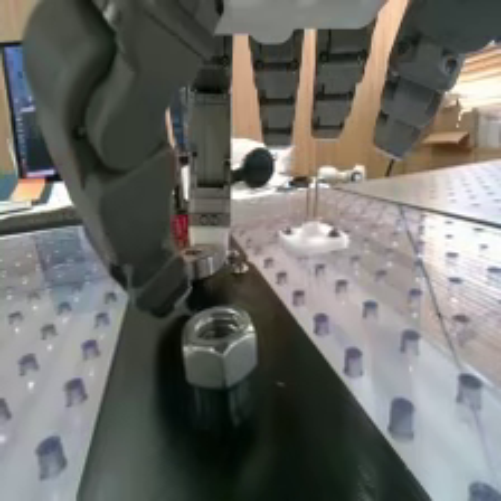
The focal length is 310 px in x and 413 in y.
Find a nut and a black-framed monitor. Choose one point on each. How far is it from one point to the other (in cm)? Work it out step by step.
Nut: pixel (220, 345), depth ≈ 7.4 cm
Black-framed monitor: pixel (34, 159), depth ≈ 93.6 cm
Offset in the image plane ≈ 70.4 cm
Depth offset = 93.6 - 7.4 = 86.2 cm
Straight-line distance = √(offset in the image plane² + depth offset²) = √(70.4² + 86.2²) = 111.3 cm
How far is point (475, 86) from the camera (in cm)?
259.4
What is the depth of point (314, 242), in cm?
20.7
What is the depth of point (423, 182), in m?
0.423
